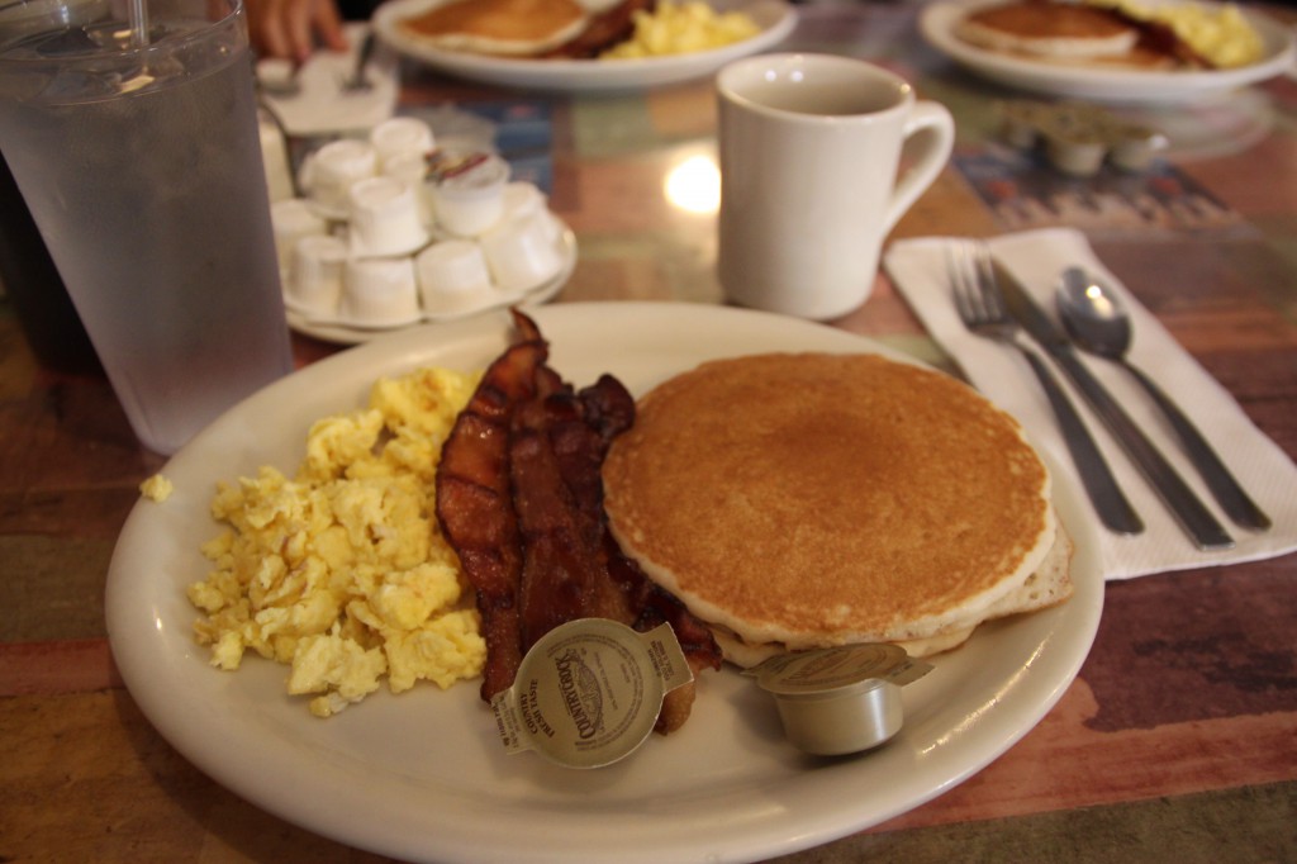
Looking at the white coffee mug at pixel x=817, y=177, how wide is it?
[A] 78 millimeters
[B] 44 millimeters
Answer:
[A]
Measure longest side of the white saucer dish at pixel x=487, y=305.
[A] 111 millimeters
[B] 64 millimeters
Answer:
[A]
